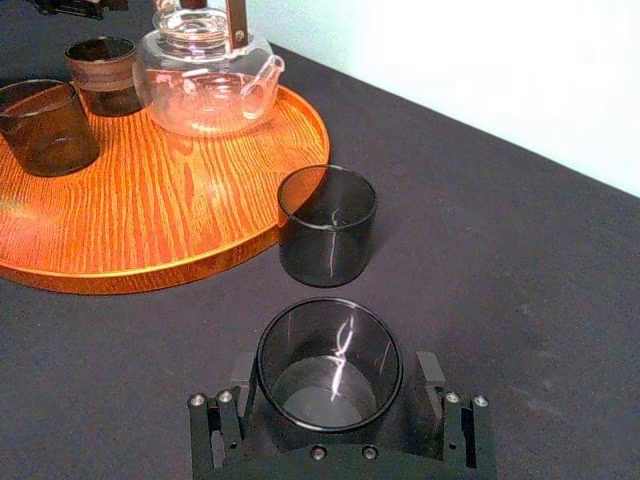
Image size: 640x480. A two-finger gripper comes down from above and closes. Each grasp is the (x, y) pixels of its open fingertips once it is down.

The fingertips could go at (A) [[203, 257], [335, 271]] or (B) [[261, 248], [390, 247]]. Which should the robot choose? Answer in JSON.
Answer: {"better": "B", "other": "finger_hits_object"}

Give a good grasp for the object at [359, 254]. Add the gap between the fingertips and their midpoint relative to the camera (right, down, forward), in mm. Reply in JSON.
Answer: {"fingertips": [[262, 224], [387, 232]], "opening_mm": 86, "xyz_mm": [2, -12, 272]}

